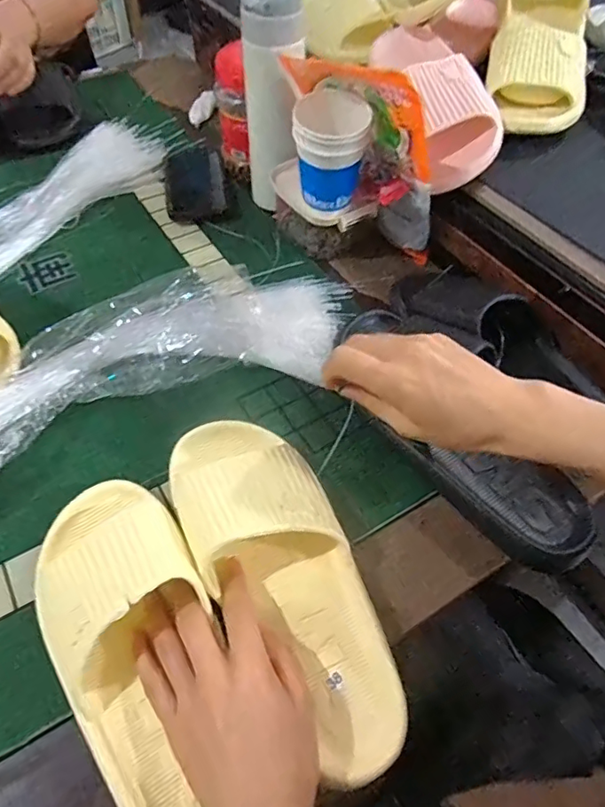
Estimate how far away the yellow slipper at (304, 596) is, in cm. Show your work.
Opposite edges: (211, 423), (376, 779)
Actual size across the view ≈ 26.9 cm
Apparent size = √((376 − 211)² + (779 − 423)²) = 392 px
Focal length ≈ 540 px
Distance = focal length × actual size ÷ apparent size = 540 × 26.9 ÷ 392 = 37.1 cm
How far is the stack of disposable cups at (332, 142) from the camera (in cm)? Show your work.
Opposite edges: (337, 87), (319, 212)
Actual size across the view ≈ 12.3 cm
Apparent size = √((337 − 319)² + (212 − 87)²) = 126 px
Distance = focal length × actual size ÷ apparent size = 540 × 12.3 ÷ 126 = 52.7 cm
